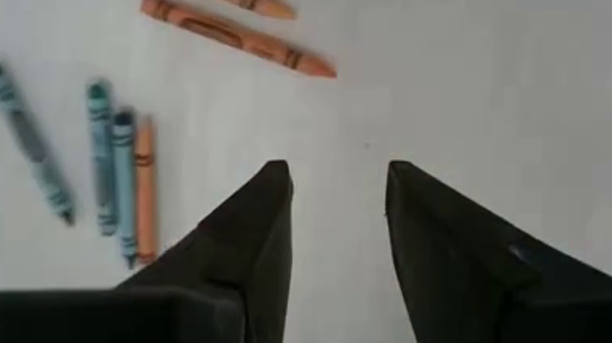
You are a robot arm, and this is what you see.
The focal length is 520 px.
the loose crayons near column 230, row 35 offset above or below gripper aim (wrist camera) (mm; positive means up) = 4
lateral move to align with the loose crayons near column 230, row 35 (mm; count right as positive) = -36
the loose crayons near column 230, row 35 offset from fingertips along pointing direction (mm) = 122
